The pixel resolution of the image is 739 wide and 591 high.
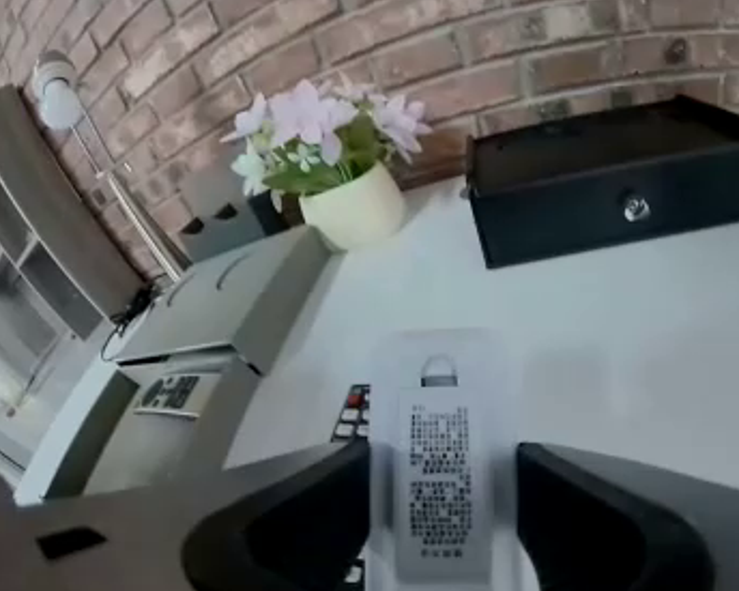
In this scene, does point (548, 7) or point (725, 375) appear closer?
point (725, 375)

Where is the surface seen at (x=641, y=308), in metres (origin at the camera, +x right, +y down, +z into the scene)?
(0.178, 0.009, 0.168)

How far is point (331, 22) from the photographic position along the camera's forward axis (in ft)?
1.15

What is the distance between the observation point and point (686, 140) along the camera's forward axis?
164 mm

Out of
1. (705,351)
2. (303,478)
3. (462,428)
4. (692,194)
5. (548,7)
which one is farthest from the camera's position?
(548,7)

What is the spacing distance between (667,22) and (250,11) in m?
0.55

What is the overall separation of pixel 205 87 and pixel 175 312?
1.118ft

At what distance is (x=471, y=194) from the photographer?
0.732 ft

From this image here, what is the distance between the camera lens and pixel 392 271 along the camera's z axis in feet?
1.07

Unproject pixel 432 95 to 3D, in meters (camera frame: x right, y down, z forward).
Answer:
(0.075, -0.266, 0.385)

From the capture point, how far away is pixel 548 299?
0.21 m

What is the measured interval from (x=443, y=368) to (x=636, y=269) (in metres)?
0.20

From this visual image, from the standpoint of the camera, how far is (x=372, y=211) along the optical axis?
374 mm

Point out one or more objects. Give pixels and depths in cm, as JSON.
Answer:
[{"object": "black remote", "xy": [353, 413], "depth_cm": 19.7}]

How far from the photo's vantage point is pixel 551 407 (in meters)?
0.16

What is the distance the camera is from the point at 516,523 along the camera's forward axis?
0.09 meters

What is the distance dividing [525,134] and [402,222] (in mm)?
176

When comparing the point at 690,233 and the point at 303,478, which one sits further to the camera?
the point at 690,233
